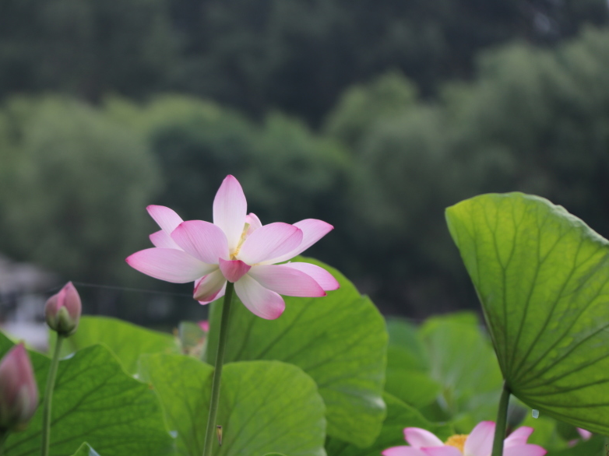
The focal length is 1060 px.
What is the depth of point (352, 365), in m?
1.505
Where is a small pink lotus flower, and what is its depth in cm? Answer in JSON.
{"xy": [236, 255], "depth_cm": 116.7}
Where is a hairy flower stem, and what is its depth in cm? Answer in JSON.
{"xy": [216, 386], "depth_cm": 105.9}
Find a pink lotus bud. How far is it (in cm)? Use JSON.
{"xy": [9, 393], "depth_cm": 91.7}
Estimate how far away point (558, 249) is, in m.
1.231
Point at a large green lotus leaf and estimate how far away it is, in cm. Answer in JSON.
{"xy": [74, 396], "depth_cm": 132.3}
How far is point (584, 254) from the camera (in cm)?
121.8
